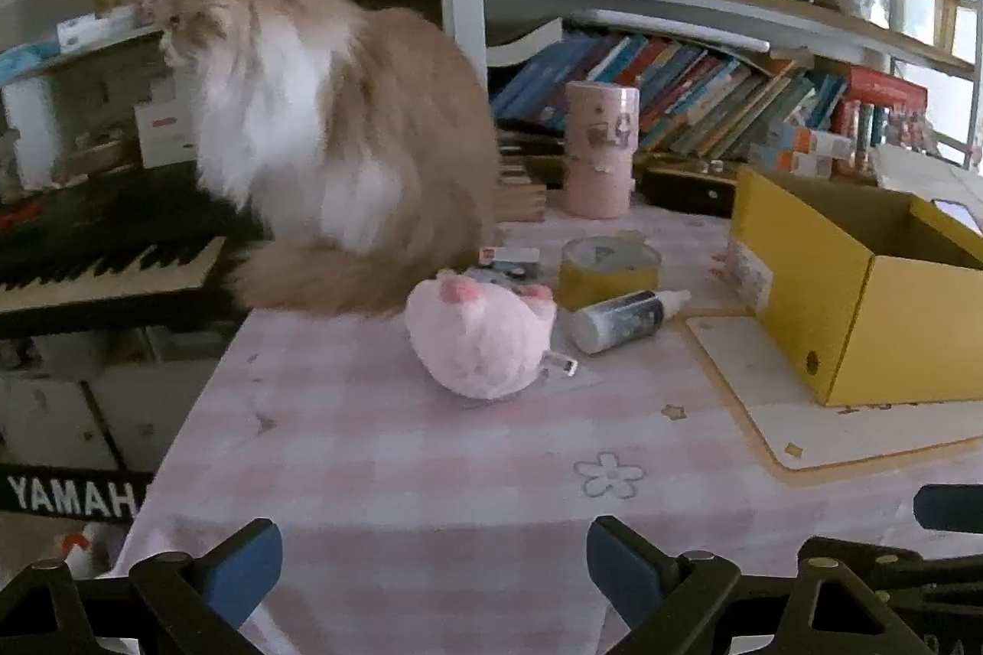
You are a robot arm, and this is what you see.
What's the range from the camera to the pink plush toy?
32.4 cm

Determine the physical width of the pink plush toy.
8.8 cm

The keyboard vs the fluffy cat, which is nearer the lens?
the fluffy cat

